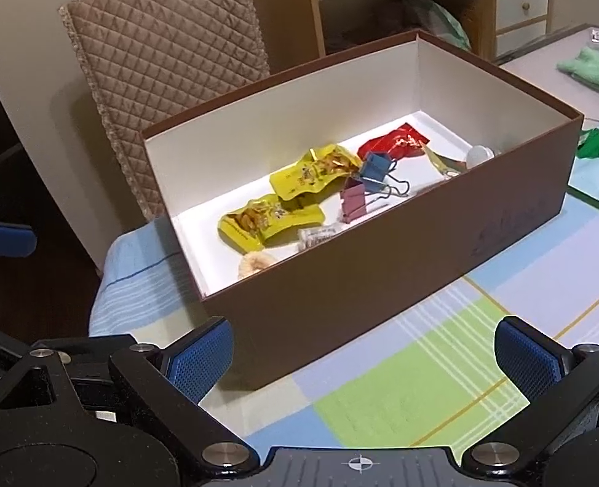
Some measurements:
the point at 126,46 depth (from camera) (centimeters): 87
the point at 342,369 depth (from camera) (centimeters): 35
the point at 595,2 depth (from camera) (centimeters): 105
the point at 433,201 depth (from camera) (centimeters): 30
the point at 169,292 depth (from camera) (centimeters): 44
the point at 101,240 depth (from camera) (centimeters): 138
